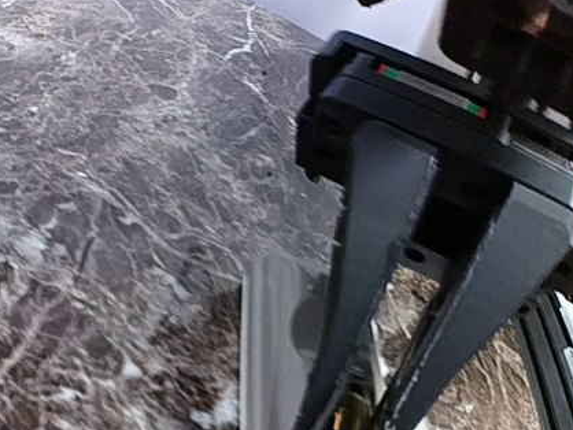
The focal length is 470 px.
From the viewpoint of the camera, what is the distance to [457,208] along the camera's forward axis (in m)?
0.118

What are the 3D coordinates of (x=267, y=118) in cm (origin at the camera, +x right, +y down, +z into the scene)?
(-1.1, -5.9, 28.3)

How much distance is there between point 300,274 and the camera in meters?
0.194

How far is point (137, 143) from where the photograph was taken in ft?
0.662

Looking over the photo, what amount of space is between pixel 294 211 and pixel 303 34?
31.4 cm

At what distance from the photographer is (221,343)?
0.487ft

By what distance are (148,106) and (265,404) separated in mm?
158

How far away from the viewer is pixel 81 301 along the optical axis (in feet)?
0.433

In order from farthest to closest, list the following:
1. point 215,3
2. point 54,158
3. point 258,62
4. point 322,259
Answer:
point 215,3 > point 258,62 > point 322,259 > point 54,158

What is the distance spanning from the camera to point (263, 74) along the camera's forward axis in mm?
332

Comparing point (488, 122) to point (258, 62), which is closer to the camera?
point (488, 122)

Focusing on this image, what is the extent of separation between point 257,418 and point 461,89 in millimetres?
111

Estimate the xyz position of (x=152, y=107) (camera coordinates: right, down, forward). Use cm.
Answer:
(-6.7, -5.5, 22.8)

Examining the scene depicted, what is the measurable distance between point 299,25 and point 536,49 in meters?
0.506

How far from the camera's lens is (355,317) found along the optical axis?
9.8 cm

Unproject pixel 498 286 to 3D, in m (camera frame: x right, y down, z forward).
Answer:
(0.046, 0.015, 0.094)

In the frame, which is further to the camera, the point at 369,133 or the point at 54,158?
the point at 54,158

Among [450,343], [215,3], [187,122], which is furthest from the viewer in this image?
[215,3]

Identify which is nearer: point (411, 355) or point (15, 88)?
point (411, 355)

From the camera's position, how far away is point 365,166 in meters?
0.105

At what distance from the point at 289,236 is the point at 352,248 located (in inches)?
4.27

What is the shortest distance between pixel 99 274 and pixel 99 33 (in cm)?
18.2

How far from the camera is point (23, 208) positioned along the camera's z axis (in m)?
0.145
